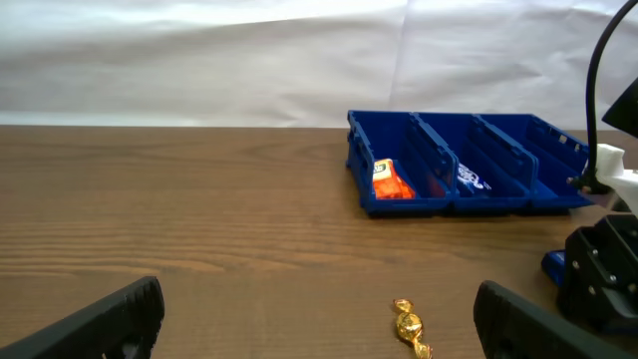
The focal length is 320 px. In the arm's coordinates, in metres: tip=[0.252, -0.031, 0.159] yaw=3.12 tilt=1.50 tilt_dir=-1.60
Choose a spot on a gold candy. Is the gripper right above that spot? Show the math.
Gold candy: pixel (409, 322)
Where the gripper would land: below the picture
Gap right in the picture ~ 0.082 m
Gap up in the picture ~ 0.107 m
Picture right, in the arm's axes = (cos(yaw), sin(yaw)) = (cos(3.12), sin(3.12)) = (-1.000, 0.022)
Picture up, in the arm's axes = (-sin(yaw), cos(yaw)) = (-0.022, -1.000)
Move = gap right * picture right + gap up * picture up = 0.082 * (-1.000, 0.022) + 0.107 * (-0.022, -1.000) = (-0.084, -0.105) m
Goal = tip + move = (0.252, -0.031) + (-0.084, -0.105) = (0.168, -0.136) m
Distance to move = sqrt((-0.084)**2 + (-0.105)**2) = 0.134 m
Lined up (within 0.02 m)? 0.134 >= 0.02, so no
